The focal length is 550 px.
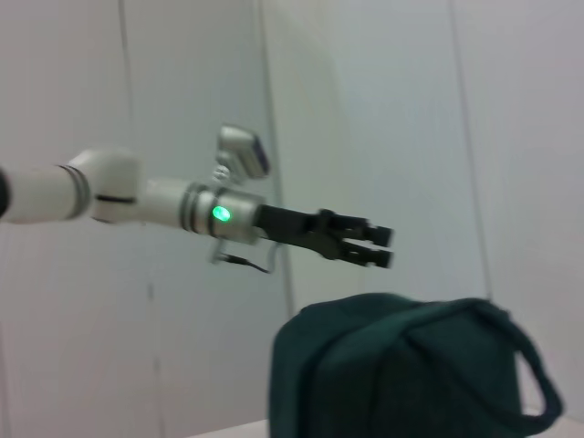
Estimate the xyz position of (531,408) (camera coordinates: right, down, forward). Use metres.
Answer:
(0.298, 0.240, 0.712)

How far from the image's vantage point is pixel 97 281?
1.368 m

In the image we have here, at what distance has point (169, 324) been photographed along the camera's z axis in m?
1.414

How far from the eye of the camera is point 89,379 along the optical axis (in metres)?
1.349

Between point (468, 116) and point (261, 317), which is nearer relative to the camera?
point (468, 116)

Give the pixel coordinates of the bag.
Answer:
(401,370)

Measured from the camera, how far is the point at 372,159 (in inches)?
39.88

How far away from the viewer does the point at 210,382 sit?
144.0 centimetres

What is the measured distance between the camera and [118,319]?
4.513ft

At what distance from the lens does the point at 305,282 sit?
1.405 metres

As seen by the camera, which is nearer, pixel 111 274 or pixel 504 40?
pixel 504 40

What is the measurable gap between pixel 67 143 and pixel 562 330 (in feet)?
3.870

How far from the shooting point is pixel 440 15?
0.788 metres

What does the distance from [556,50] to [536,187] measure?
0.498ft

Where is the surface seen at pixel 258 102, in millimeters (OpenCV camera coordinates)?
(-108, -325, 1523)

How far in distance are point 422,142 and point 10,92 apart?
101.9 centimetres

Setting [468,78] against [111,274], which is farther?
[111,274]

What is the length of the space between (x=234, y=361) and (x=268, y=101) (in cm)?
71.0
